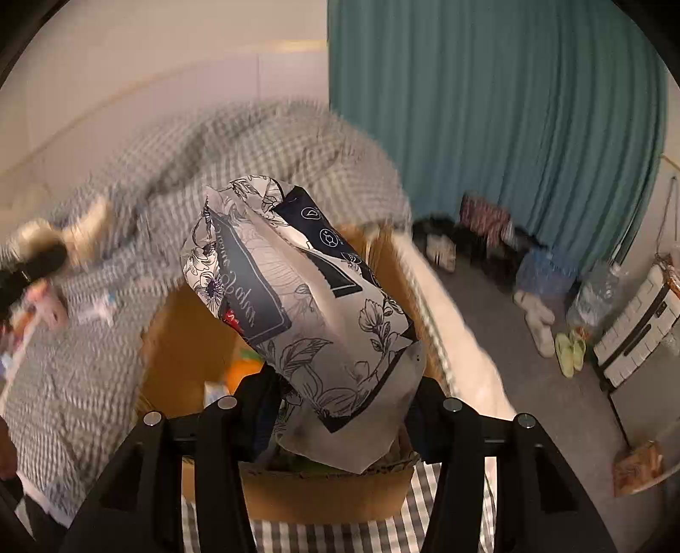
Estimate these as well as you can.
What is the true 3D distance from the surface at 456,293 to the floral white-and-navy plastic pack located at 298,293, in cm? 137.6 cm
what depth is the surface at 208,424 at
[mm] 61 mm
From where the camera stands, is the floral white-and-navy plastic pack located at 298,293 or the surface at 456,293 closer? the floral white-and-navy plastic pack located at 298,293
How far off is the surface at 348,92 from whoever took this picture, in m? 1.111 m
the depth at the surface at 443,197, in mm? 1666 mm
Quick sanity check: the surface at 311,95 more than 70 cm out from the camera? yes
